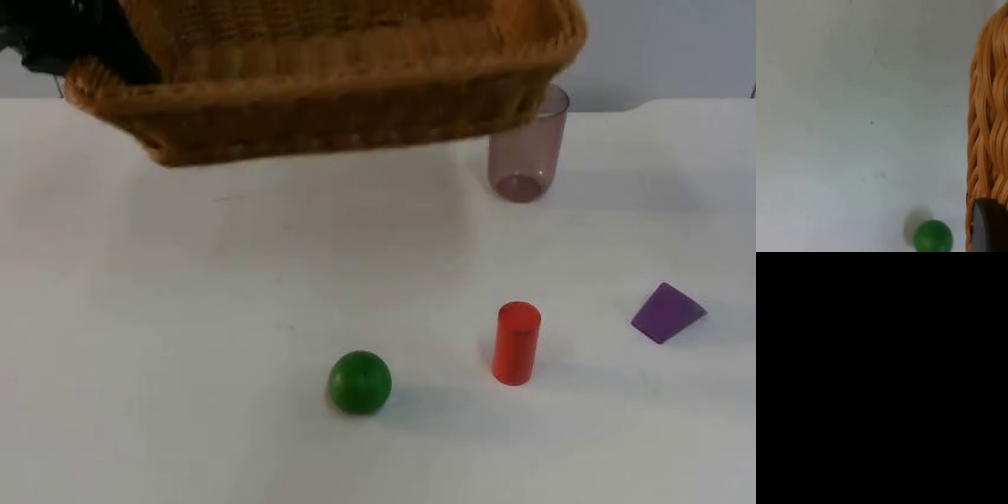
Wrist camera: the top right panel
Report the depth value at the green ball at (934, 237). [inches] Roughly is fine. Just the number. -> 14
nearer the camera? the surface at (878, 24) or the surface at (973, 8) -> surface at (878, 24)
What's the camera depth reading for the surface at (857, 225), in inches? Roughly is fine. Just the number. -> 13
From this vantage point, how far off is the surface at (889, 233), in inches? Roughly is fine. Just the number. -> 14
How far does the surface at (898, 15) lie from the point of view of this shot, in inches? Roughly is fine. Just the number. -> 13
